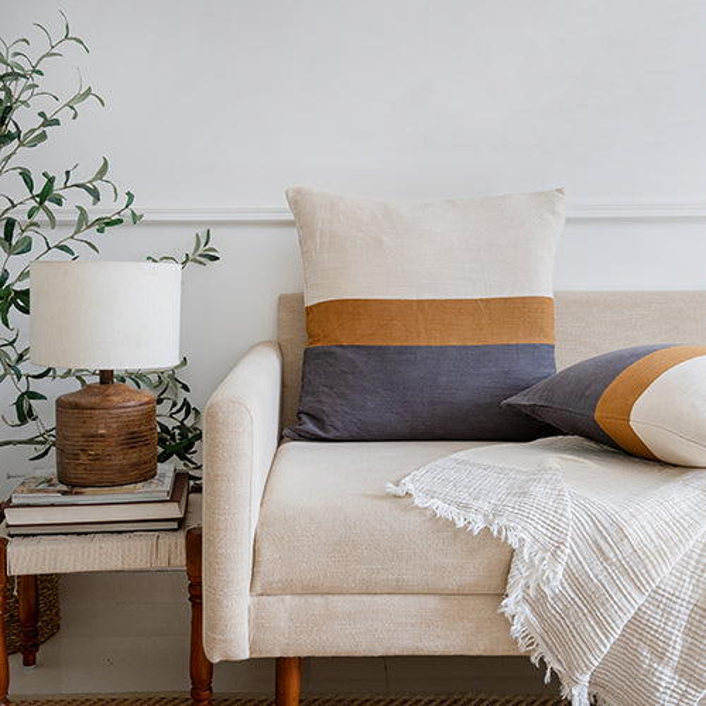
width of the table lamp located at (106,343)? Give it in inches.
Looks like 10.4 in.
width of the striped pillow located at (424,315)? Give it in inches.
Looks like 23.2 in.
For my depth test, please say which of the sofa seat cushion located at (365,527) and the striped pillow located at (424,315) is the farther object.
The striped pillow lies farther out.
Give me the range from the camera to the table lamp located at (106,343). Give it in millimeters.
Its depth is about 2031 mm.
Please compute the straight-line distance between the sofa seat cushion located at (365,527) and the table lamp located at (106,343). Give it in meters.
Looks like 0.588 m.
